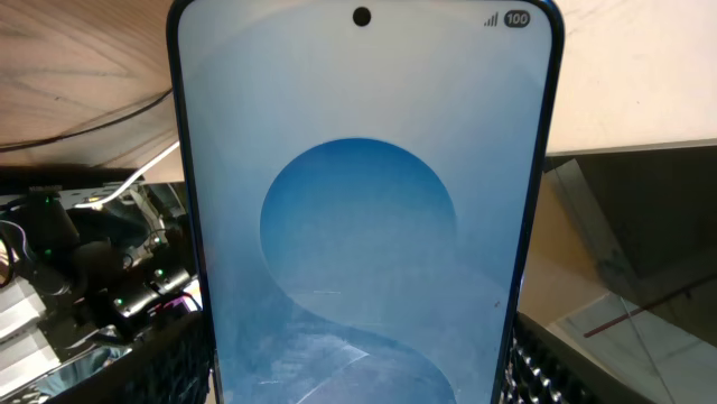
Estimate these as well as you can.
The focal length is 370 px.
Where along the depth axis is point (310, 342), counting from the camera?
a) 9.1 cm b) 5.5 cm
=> a
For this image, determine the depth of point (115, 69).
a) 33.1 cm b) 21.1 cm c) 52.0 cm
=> a
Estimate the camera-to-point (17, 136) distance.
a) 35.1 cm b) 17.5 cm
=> a
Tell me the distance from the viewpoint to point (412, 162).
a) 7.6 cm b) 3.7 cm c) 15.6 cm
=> a
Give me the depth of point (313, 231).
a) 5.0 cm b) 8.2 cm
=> b
